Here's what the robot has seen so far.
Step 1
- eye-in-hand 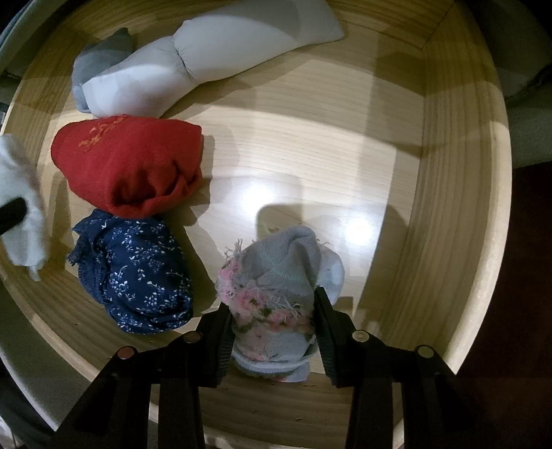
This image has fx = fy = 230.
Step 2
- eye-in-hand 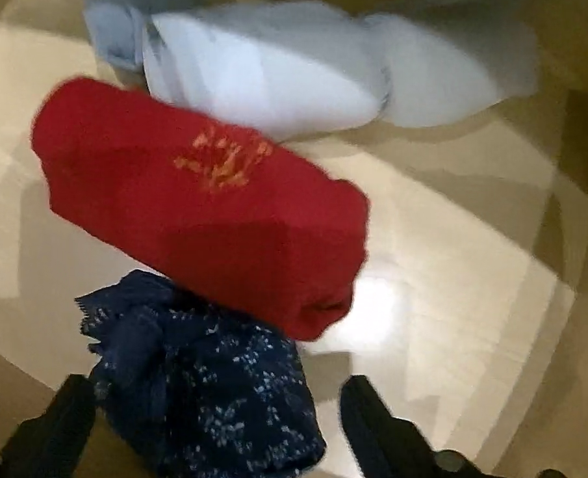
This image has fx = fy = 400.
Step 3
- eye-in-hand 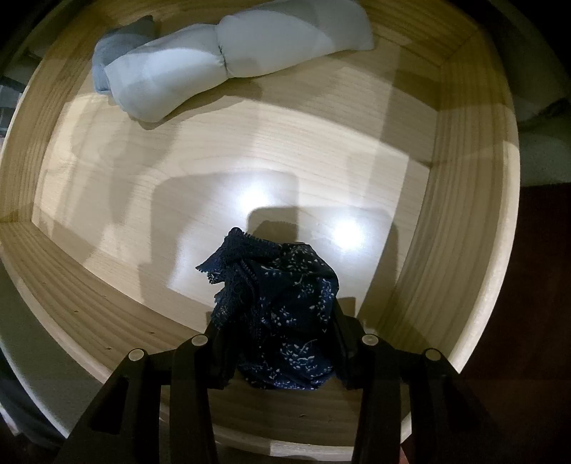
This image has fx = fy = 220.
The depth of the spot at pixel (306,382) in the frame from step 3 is 8.3 centimetres.
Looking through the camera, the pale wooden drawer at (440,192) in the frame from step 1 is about 11.0 centimetres away.
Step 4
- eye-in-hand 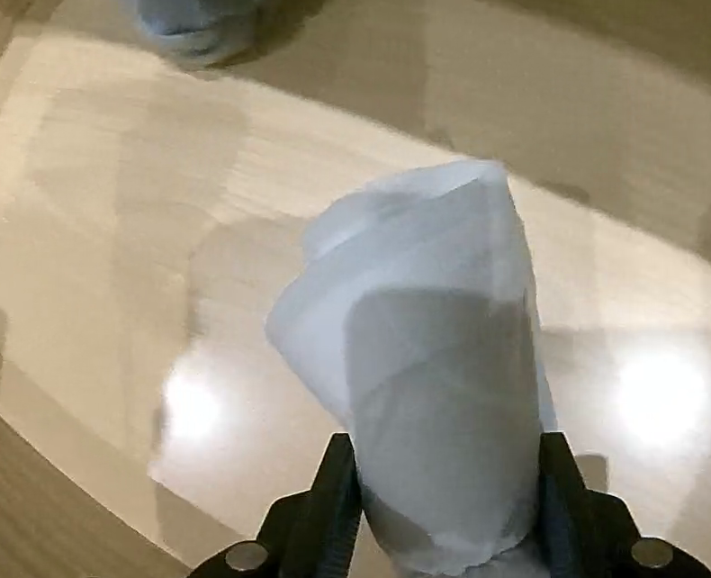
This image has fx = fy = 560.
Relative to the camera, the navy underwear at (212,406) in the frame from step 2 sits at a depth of 13.1 centimetres.
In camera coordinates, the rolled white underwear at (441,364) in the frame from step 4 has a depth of 10.0 centimetres.
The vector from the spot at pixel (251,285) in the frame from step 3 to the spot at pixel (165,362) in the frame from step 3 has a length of 4.6 centimetres.
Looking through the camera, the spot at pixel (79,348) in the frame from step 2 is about 16.1 centimetres away.
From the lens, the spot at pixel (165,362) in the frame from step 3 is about 6.2 centimetres away.
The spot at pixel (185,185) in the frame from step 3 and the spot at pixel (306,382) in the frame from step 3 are 14.5 centimetres apart.
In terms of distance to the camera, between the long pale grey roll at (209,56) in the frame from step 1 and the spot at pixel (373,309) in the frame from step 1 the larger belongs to the spot at pixel (373,309) in the frame from step 1.
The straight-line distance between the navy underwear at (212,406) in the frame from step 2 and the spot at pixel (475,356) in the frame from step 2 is 13.0 centimetres.
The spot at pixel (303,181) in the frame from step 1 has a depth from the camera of 15.2 centimetres.
